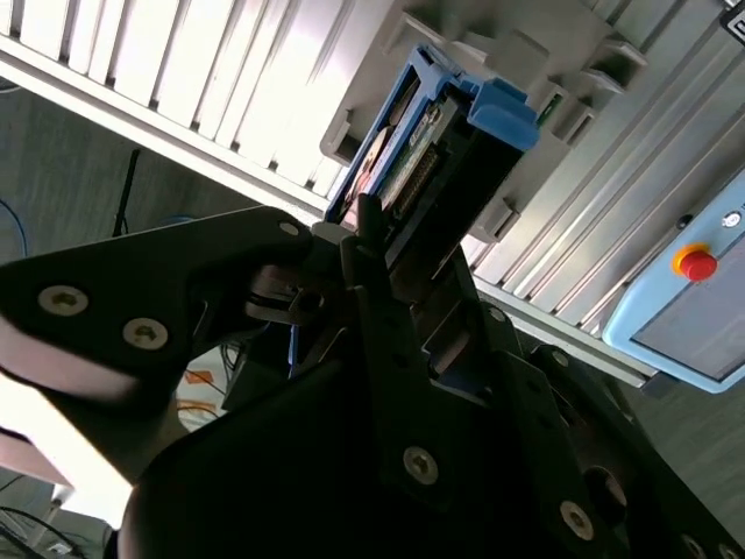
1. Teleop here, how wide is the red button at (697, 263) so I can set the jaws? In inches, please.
It measures about 1.4 in.
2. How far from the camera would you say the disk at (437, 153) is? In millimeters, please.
Roughly 131 mm.
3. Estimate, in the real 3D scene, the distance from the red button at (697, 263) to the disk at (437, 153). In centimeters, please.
About 42.4 cm, straight-line.
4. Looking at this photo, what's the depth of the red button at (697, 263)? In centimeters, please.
The depth is 43.7 cm.
